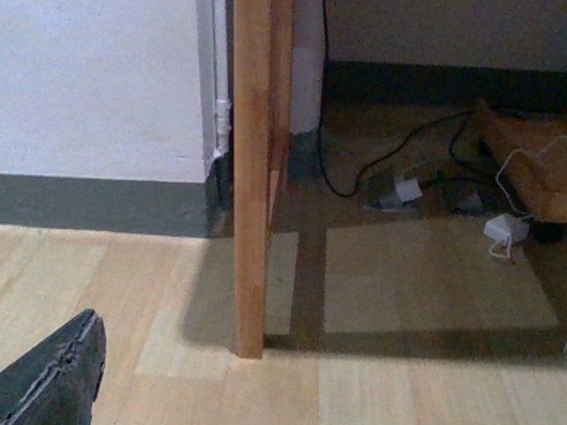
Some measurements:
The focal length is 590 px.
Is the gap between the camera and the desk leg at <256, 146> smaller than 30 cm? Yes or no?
no
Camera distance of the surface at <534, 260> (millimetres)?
about 998 mm
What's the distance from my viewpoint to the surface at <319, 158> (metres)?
about 1.278 m
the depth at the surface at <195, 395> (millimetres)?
about 727 mm
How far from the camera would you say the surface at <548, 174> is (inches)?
about 44.3 in
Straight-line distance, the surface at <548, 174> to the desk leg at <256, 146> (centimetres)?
about 72.0 cm
